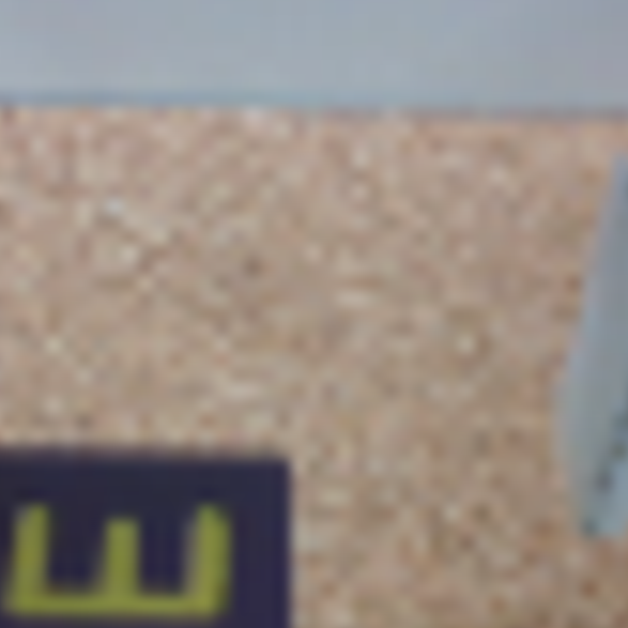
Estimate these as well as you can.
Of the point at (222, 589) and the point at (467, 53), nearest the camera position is the point at (222, 589).
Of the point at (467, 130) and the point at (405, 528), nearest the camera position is the point at (405, 528).
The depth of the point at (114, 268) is 11.7 inches.
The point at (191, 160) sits 12.8 inches from the camera.
